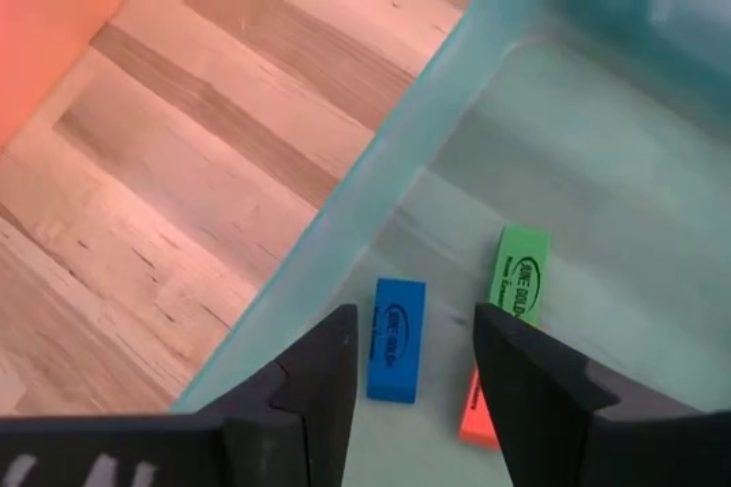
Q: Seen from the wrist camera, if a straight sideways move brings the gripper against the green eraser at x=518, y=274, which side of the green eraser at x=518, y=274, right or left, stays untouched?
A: right
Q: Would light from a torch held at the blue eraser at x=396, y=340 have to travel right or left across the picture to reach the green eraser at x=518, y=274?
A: right
